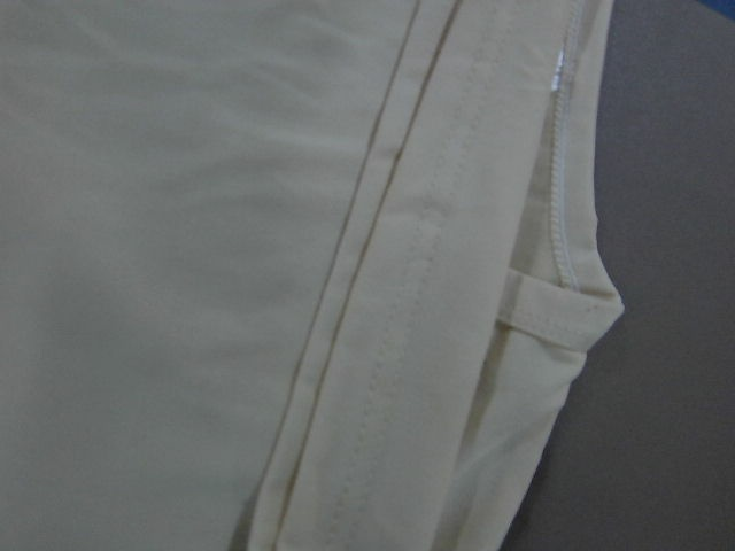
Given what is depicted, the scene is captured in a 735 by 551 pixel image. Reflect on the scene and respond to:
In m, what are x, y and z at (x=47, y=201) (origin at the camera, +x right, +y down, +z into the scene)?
(-0.088, -0.020, 0.145)

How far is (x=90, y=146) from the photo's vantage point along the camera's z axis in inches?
5.89

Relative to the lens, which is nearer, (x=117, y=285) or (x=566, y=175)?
(x=117, y=285)

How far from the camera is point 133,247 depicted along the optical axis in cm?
14.9

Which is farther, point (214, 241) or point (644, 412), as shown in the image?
point (644, 412)

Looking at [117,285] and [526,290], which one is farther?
[526,290]

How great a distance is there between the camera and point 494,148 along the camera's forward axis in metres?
0.170

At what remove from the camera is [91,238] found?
147mm

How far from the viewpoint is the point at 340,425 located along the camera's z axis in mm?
153

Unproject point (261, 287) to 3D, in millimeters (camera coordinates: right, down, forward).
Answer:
(-31, 4, 155)

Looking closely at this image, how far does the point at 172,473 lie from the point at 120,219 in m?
0.071

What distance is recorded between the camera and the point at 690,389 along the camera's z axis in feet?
0.591

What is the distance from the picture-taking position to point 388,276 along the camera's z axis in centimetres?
16.2

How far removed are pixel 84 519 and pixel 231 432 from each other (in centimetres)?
4.2

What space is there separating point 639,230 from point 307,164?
11.7 centimetres

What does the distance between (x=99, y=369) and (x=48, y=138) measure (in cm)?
6.6

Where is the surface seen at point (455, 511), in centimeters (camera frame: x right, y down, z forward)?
(2.5, 7.0, 15.6)

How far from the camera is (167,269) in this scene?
150mm

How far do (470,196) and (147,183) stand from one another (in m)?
0.096

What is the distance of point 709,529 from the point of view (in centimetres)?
17.4

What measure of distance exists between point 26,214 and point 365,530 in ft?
0.420
